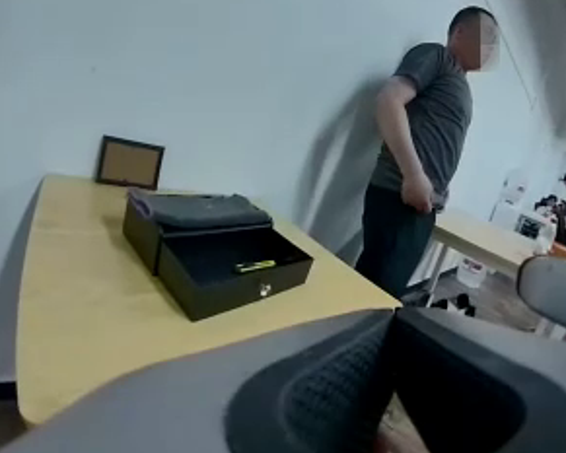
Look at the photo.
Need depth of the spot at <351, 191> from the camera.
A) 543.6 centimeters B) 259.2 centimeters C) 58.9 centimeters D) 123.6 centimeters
D
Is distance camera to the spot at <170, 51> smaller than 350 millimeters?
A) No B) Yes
A
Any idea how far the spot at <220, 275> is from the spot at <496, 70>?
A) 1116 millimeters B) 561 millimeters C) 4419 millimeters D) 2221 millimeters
D
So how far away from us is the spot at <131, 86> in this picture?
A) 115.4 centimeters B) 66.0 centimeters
B
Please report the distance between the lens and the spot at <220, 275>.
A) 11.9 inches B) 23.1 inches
B
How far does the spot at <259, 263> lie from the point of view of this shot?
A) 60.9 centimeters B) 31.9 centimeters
A
